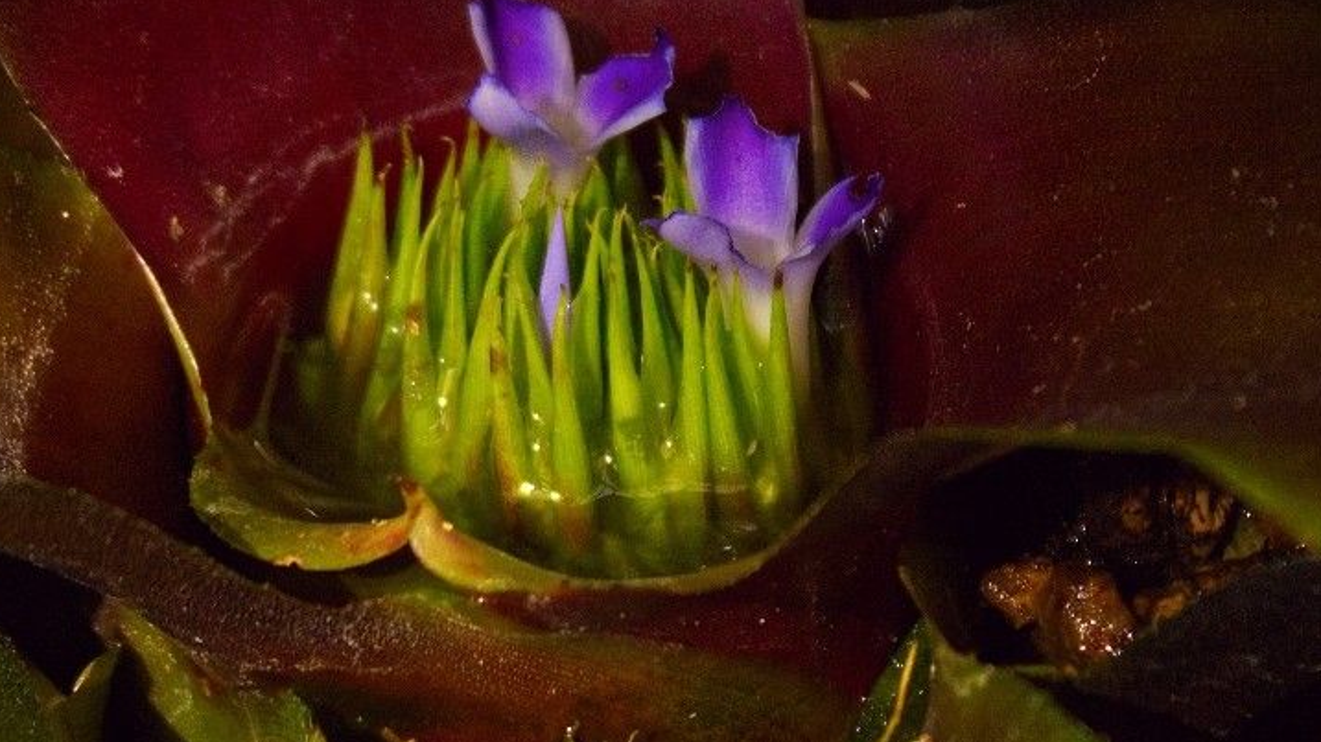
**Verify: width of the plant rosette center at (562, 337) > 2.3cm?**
yes

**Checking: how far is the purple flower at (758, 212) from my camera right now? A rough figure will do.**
roughly 29cm

